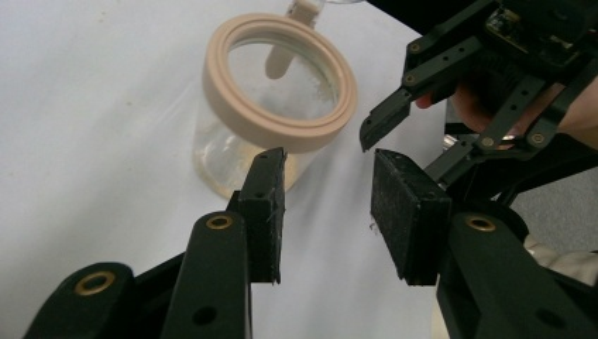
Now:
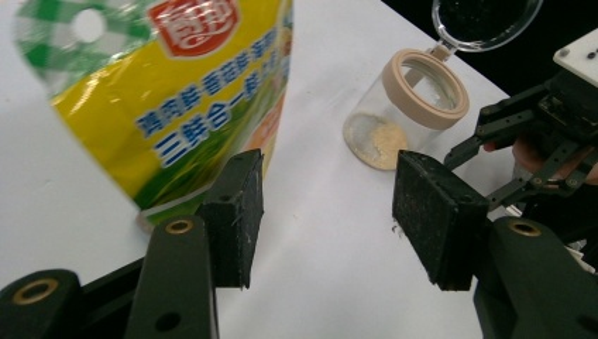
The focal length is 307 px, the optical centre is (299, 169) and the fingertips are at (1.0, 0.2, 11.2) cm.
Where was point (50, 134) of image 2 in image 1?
out of view
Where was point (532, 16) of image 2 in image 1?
out of view
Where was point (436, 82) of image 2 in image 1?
[309, 60]
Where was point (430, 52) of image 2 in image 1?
[287, 14]
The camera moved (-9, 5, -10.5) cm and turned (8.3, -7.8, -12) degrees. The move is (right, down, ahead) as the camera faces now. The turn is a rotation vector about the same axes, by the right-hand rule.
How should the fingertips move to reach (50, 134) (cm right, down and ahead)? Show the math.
Match in image 1: out of view, so can't triangulate
Depth by eye ≈ 22.0 cm
Right of the camera ≈ -18.0 cm
Down from the camera ≈ -2.5 cm
From the fingertips = (right, down, depth) - fingertips = (-18.0, -2.5, 22.0) - (1.0, 0.2, 11.2) = (-19.0, -2.7, 10.8) cm
Between the fingers? no
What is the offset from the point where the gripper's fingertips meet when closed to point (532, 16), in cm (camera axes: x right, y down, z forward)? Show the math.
Match in image 1: out of view, so can't triangulate
Depth by eye ≈ 24.6 cm
Right of the camera ≈ 18.9 cm
Down from the camera ≈ -12.4 cm
From the fingertips = (right, down, depth) - fingertips = (18.9, -12.4, 24.6) - (1.0, 0.2, 11.2) = (17.9, -12.6, 13.4) cm
Between the fingers? no
